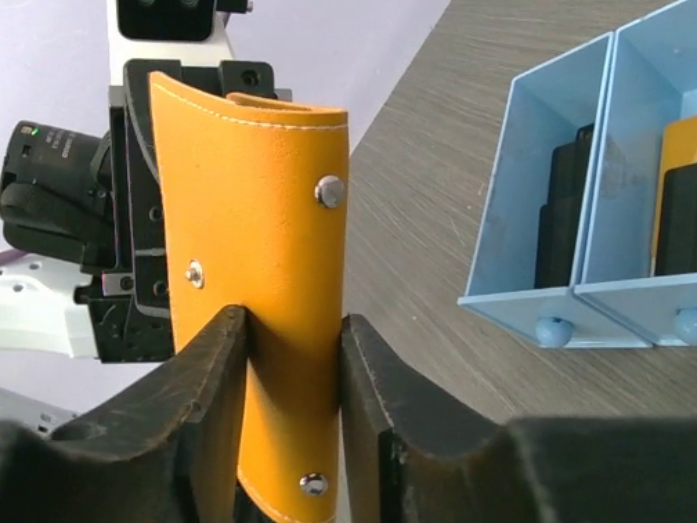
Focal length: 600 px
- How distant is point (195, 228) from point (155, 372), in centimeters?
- 5.0 centimeters
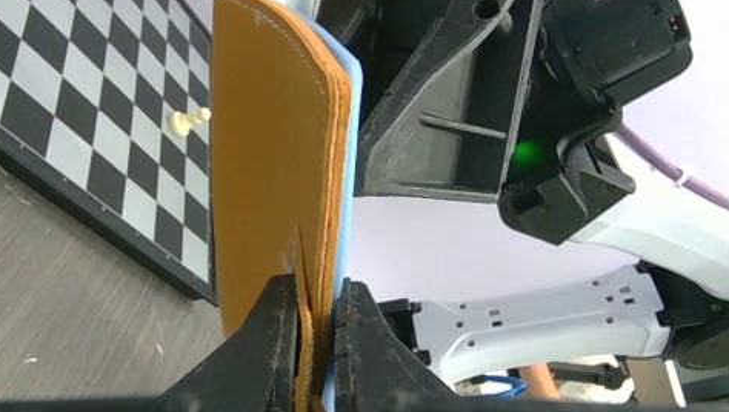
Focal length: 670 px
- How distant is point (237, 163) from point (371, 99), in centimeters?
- 10.8 centimeters
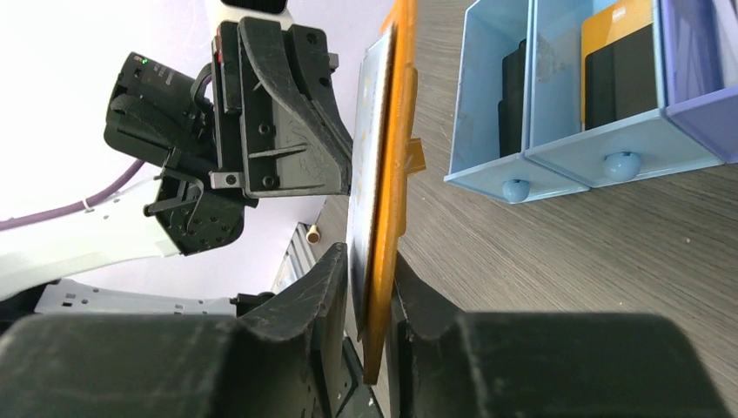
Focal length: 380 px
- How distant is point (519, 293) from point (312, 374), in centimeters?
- 27.0 centimeters
